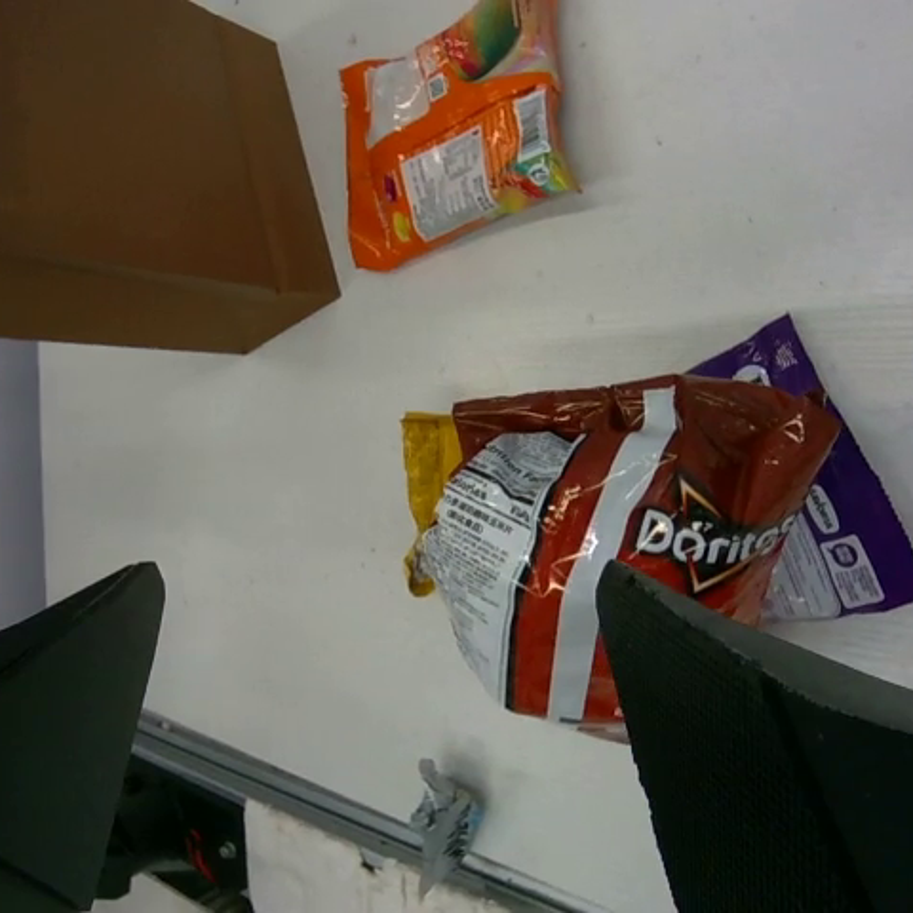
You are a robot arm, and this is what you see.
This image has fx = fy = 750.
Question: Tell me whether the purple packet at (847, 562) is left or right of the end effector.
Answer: right

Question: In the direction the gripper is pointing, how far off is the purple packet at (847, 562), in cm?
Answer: 8.8 centimeters

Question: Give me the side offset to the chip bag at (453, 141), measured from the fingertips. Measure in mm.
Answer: right by 41 millimeters

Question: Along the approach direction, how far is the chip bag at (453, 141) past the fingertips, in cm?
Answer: 32.4 centimeters

